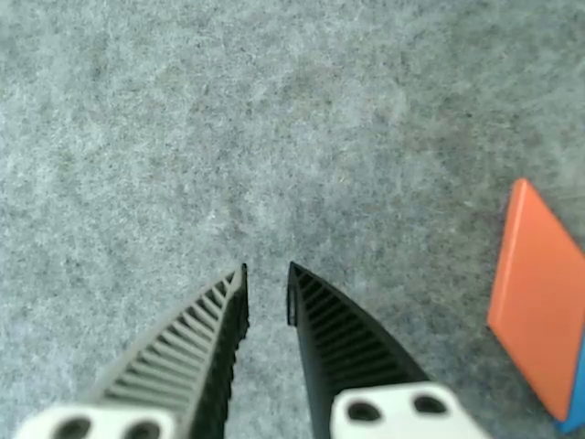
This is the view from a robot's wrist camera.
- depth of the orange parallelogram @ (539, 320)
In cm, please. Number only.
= 12.9
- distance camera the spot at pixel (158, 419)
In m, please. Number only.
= 0.070
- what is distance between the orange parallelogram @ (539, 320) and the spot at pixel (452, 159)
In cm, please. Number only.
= 5.9
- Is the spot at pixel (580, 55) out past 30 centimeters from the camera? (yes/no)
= no
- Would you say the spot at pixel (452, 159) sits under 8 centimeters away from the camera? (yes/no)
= no
